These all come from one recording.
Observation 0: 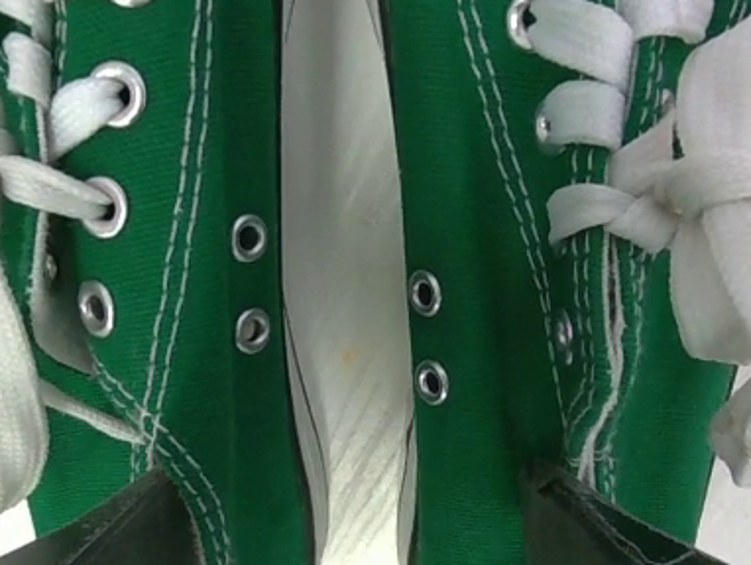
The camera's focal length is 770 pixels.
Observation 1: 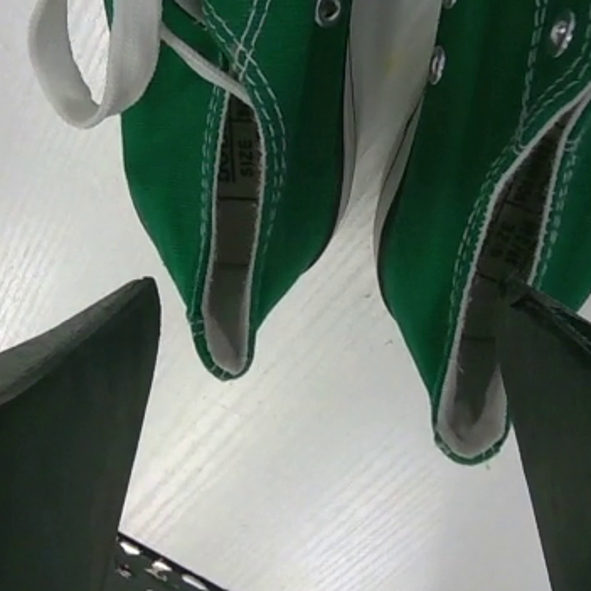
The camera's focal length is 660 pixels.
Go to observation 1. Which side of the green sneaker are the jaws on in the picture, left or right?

Left

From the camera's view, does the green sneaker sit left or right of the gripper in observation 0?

Left

